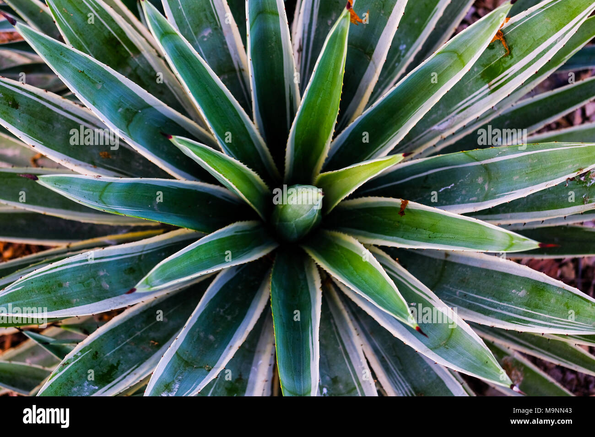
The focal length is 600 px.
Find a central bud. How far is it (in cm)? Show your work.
Pixel: (296, 210)
Edge pixels: (281, 237), (311, 185)
Size in the image = sqrt((311 - 281)**2 + (237 - 185)**2) = 60 px
True size ~ 7.1 cm
Distance = focal length * true size / size in the image = 600 * 7.1 / 60 = 71.0 cm
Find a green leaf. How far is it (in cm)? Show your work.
Pixel: (152, 199)
Edge pixels: (0, 179), (248, 213)
Size in the image = sqrt((248 - 0)**2 + (213 - 179)**2) = 250 px
True size ~ 29.5 cm
Distance = focal length * true size / size in the image = 600 * 29.5 / 250 = 70.8 cm
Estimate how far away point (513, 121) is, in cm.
89.6
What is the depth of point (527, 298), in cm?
73.8
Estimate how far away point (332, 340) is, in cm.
80.0
